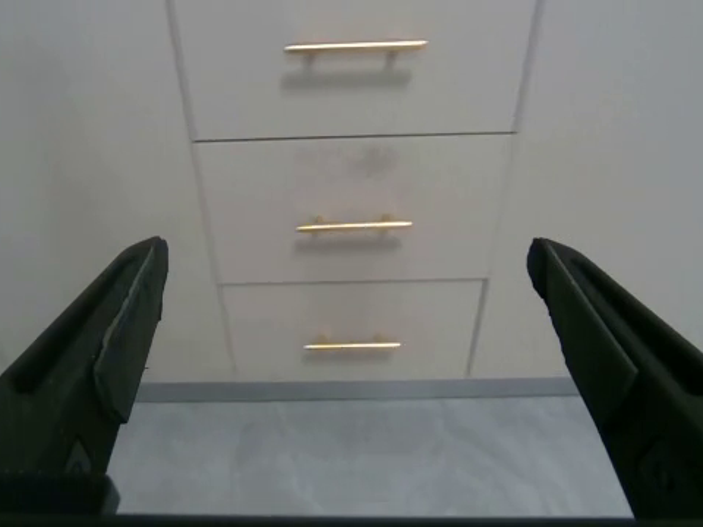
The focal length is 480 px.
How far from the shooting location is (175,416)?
0.863m

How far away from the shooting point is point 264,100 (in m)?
0.577

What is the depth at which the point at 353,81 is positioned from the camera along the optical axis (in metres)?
0.575

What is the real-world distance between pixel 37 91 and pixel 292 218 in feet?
1.149

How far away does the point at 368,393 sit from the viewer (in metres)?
0.931

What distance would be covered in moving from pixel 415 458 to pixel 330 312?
294 mm

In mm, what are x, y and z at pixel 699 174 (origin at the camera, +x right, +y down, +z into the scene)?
(477, -122, 695)

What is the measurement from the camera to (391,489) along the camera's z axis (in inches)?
30.97

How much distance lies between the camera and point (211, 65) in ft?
1.797

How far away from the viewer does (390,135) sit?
0.620 m

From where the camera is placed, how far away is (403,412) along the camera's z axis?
0.907 meters

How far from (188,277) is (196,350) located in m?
0.158

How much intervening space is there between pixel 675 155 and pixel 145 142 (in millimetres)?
700

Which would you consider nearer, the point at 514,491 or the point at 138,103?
the point at 138,103

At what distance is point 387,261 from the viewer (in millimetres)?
737

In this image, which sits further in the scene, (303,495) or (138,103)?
(303,495)

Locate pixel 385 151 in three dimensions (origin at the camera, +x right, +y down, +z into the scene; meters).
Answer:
(0.044, -0.146, 0.632)

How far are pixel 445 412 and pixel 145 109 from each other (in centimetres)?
71.9

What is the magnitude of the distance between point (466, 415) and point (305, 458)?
1.017ft

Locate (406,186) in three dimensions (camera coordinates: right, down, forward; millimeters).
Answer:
(74, -105, 665)
